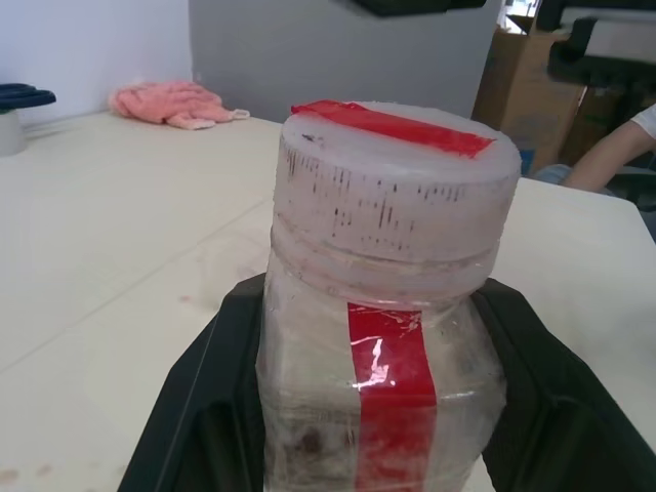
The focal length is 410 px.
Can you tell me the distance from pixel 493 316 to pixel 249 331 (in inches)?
1.65

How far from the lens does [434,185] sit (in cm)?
5.5

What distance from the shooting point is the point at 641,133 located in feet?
2.64

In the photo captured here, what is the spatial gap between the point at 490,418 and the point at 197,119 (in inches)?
26.13

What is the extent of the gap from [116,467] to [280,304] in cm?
16.5

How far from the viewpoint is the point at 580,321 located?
0.29 meters

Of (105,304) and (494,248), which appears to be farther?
(105,304)

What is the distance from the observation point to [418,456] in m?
0.06

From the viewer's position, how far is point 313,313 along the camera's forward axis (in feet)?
0.21

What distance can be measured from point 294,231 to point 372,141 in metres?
0.02

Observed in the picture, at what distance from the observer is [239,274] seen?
11.97 inches

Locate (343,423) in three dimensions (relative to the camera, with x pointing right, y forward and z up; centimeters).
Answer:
(0.3, 5.9, -2.6)

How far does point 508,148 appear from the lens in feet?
0.21

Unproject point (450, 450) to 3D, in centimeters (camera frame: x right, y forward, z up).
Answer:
(2.0, 6.5, -3.3)

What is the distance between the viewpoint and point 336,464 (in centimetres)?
6.3

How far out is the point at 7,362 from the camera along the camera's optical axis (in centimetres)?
22.3

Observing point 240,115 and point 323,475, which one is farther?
point 240,115

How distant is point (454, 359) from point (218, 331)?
39 mm

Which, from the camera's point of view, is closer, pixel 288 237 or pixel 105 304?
pixel 288 237

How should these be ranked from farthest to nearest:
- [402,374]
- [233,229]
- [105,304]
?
1. [233,229]
2. [105,304]
3. [402,374]

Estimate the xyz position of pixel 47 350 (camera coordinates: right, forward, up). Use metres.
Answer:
(-0.161, 0.229, -0.059)

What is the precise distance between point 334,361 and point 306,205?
0.02 metres

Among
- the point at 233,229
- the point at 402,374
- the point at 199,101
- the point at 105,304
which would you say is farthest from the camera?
the point at 199,101
